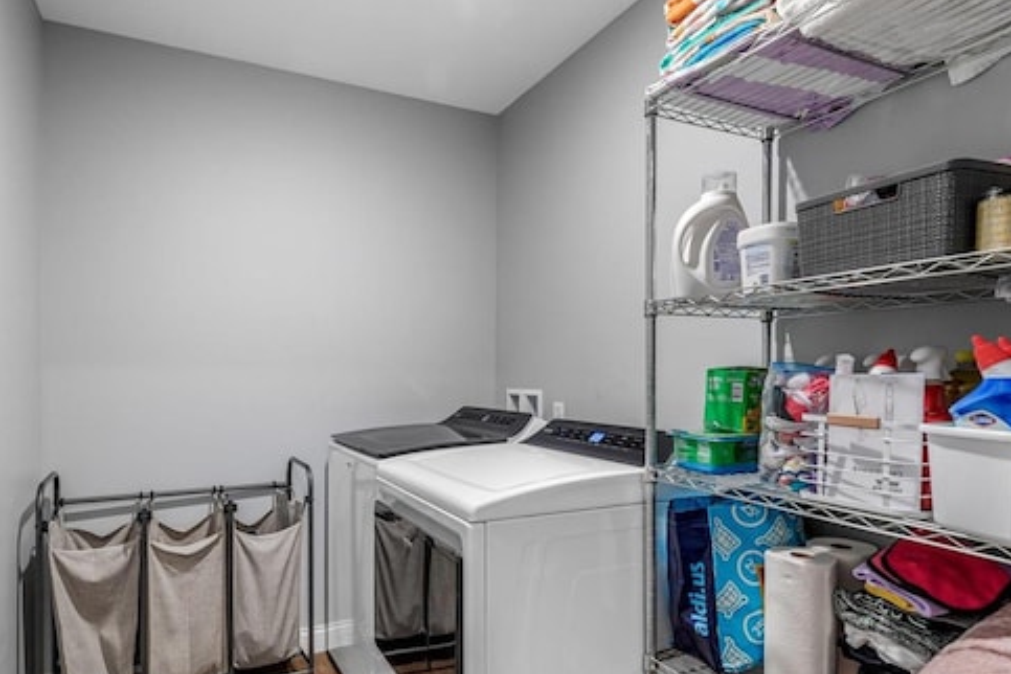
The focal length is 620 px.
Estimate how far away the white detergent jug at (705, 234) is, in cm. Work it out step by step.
Opposite edges: (710, 173), (709, 296)
Real span ≈ 28.4 cm
Span in pixels = sqrt((710 - 709)^2 + (296 - 173)^2) = 123 px
Depth = focal length * real span / span in pixels = 620 * 28.4 / 123 = 143.2 cm
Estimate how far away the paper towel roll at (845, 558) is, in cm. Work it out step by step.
Opposite edges: (807, 546), (875, 546)
Real span ≈ 13.8 cm
Span in pixels = 875 - 807 = 68 px
Depth = focal length * real span / span in pixels = 620 * 13.8 / 68 = 125.8 cm
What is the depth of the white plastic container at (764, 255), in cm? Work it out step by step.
Opposite edges: (767, 223), (767, 286)
Real span ≈ 12.3 cm
Span in pixels = 286 - 223 = 63 px
Depth = focal length * real span / span in pixels = 620 * 12.3 / 63 = 121.0 cm
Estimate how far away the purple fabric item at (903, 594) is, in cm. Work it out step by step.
Opposite edges: (854, 569), (936, 618)
Real span ≈ 16.5 cm
Span in pixels = sqrt((936 - 854)^2 + (618 - 569)^2) = 96 px
Depth = focal length * real span / span in pixels = 620 * 16.5 / 96 = 106.6 cm
